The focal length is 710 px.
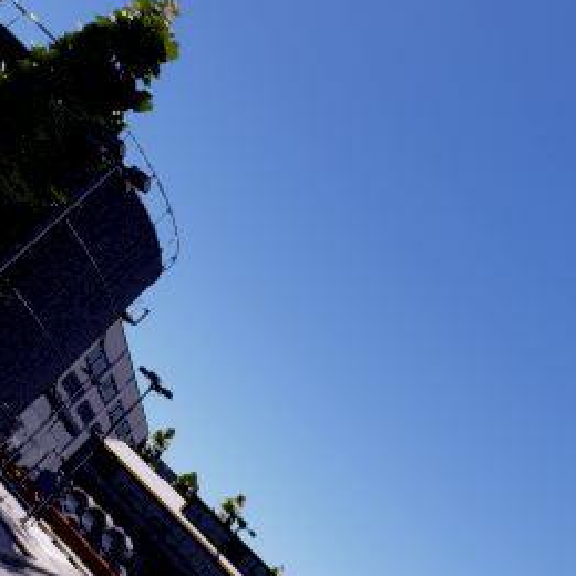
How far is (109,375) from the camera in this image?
66217 millimetres

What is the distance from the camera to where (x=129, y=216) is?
27458 millimetres

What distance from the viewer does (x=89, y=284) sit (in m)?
27.4

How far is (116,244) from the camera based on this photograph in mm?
27557

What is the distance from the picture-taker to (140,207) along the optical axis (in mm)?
27734

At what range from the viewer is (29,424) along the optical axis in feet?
187

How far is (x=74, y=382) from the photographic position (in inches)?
2334
